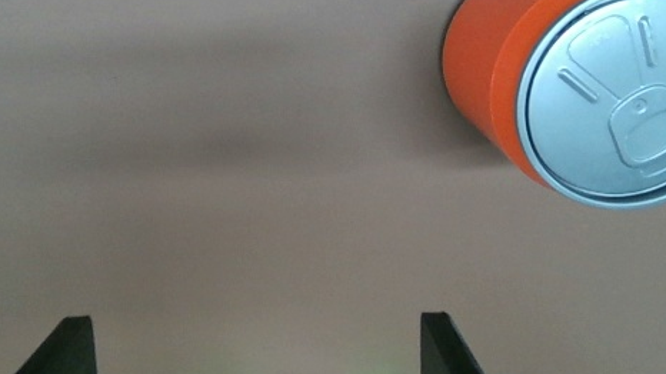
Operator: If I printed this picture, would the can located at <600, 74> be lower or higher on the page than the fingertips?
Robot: higher
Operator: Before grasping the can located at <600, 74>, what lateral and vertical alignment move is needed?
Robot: 22cm to the right, then 7cm up
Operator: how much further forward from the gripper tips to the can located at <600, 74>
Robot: ~22cm
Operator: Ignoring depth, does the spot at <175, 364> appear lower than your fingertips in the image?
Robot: yes
